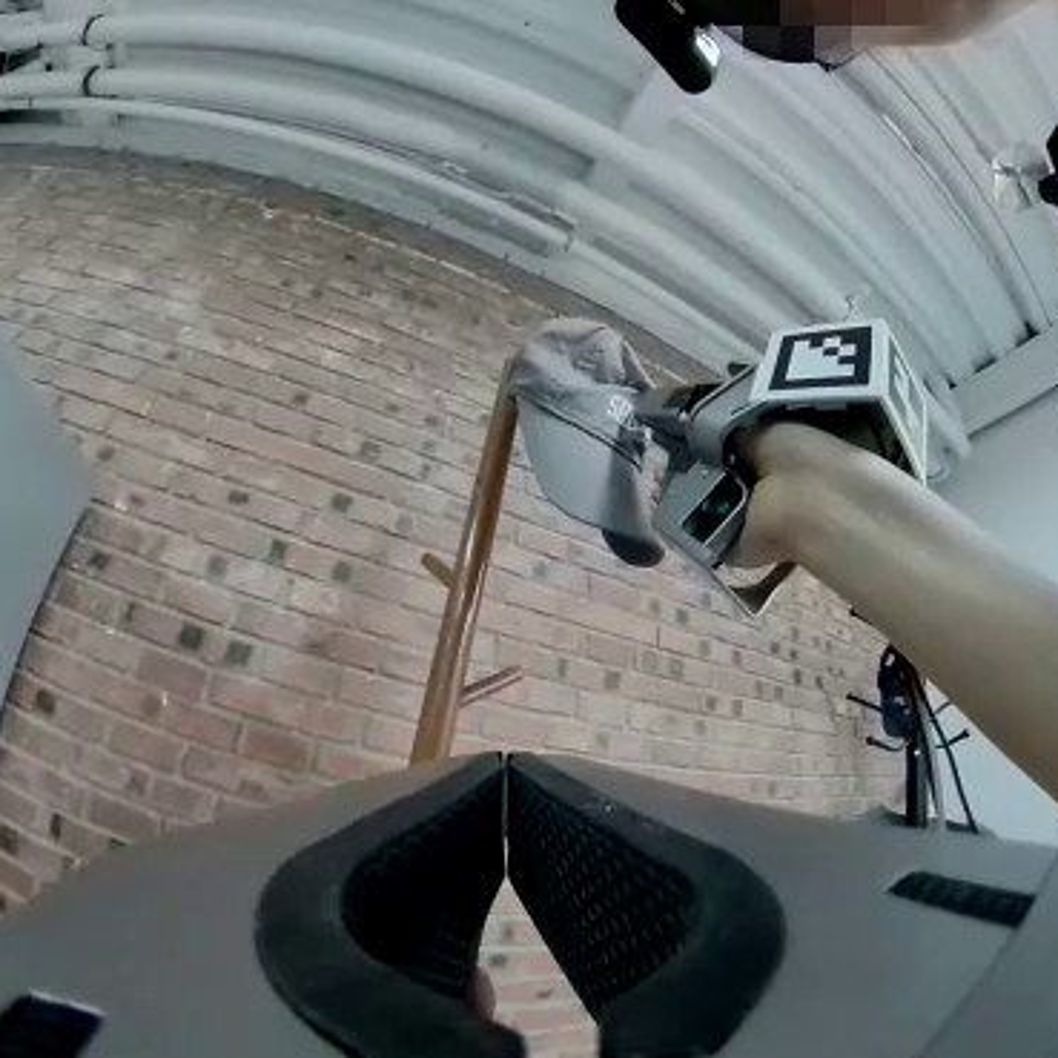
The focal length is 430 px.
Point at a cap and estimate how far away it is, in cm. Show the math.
Position in the image: (574, 374)
Edge pixels: (526, 447), (646, 440)
Size in pixels = √((646 − 526)² + (447 − 440)²) = 120 px
Actual size ≈ 9.6 cm
Distance from the camera = focal length × actual size ÷ size in pixels = 430 × 9.6 ÷ 120 = 34.4 cm
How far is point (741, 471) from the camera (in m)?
0.21
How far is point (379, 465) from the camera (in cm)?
78.6
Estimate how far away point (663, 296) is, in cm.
119.0
